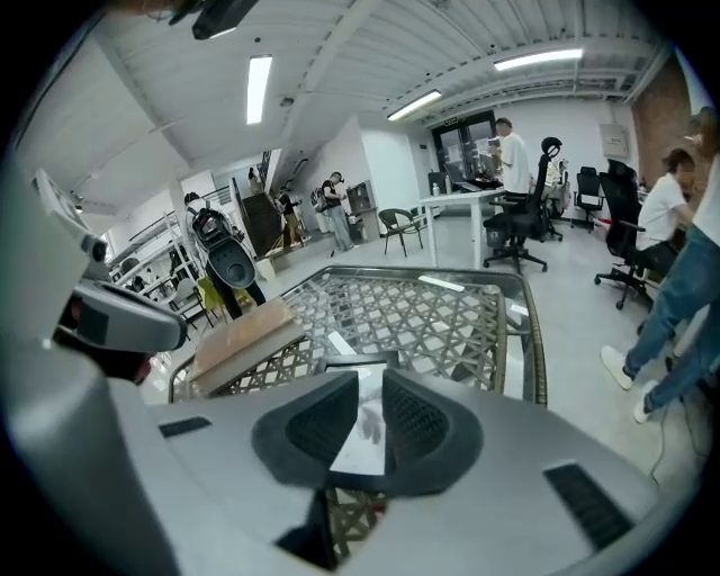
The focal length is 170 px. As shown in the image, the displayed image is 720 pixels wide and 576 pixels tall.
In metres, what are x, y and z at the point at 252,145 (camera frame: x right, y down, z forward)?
(-2.336, -2.892, 2.502)

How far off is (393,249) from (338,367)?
9.100ft

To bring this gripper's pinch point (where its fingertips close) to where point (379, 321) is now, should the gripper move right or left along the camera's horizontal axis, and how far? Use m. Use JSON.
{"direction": "right", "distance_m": 0.032}

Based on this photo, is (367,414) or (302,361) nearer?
(367,414)

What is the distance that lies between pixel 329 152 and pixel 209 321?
455.8 cm

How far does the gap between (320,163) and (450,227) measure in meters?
3.941

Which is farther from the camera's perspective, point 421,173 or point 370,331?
point 421,173

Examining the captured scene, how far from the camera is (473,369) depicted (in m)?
0.178

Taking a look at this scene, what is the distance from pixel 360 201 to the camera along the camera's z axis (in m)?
3.690

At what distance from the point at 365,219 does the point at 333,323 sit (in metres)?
3.530

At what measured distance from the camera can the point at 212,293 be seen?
160.4 centimetres

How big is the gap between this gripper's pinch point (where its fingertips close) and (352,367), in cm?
11.5

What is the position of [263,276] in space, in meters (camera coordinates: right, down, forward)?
(-2.084, -0.207, 3.149)

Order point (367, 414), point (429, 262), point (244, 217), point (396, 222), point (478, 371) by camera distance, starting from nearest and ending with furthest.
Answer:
point (367, 414), point (478, 371), point (429, 262), point (396, 222), point (244, 217)

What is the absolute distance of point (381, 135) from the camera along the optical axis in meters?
3.003

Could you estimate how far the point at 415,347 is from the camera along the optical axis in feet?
0.781

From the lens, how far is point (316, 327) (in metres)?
0.342

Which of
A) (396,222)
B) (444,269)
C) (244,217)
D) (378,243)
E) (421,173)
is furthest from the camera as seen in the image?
(244,217)

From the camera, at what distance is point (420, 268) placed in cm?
43.4

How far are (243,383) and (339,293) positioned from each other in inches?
11.87

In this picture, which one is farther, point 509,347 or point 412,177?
point 412,177

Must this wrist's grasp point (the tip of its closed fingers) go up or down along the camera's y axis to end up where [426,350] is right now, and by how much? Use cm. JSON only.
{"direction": "down", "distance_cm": 3.9}

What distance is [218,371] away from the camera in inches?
8.34

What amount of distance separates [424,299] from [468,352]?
0.146 metres

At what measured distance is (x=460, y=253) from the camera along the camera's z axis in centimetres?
201.8

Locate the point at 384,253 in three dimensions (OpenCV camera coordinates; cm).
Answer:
(29.0, -53.2, 272.4)

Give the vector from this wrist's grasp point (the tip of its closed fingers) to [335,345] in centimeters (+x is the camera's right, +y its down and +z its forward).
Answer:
(-4.6, 5.0, 17.7)
